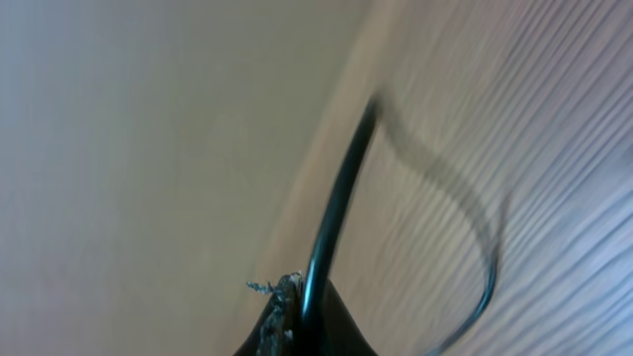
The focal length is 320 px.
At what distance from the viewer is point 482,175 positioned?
273 millimetres

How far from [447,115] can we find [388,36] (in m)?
0.17

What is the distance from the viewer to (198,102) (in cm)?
45.3

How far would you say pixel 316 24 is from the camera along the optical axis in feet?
1.48

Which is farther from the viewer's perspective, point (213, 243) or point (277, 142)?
point (213, 243)

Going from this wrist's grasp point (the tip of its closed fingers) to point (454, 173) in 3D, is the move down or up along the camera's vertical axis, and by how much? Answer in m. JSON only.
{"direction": "up", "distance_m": 0.038}

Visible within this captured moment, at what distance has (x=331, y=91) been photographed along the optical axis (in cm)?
51.1

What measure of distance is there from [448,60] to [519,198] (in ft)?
0.52

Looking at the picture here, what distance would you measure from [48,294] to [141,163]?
29.4 centimetres

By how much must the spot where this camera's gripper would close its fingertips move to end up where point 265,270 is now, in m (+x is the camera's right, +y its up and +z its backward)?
(-0.096, -0.151, -0.541)

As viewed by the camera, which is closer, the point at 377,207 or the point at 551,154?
the point at 551,154

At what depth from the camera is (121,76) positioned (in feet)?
1.32

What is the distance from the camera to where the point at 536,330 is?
0.718 feet

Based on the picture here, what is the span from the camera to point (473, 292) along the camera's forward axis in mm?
262

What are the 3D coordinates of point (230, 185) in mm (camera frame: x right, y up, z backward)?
(-139, -15, -539)

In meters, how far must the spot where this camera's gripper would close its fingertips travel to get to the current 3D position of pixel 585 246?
0.20

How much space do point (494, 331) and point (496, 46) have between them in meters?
0.24

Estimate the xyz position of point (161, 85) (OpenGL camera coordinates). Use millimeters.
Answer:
(-203, 121, -425)

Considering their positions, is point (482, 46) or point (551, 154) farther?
point (482, 46)

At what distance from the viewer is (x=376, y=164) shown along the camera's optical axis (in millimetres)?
396

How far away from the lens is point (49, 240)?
48.5cm

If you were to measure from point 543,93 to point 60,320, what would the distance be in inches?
30.49

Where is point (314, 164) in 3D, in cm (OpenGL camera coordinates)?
(0.0, 2.0, -53.6)

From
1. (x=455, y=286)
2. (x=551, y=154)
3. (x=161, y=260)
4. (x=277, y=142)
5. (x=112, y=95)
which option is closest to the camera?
(x=551, y=154)

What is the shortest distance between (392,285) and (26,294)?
58.4 centimetres

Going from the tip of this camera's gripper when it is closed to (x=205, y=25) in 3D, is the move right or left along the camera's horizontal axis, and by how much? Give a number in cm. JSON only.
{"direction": "left", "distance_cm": 13.8}

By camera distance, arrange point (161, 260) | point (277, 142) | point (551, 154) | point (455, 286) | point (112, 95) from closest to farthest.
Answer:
point (551, 154)
point (455, 286)
point (112, 95)
point (277, 142)
point (161, 260)
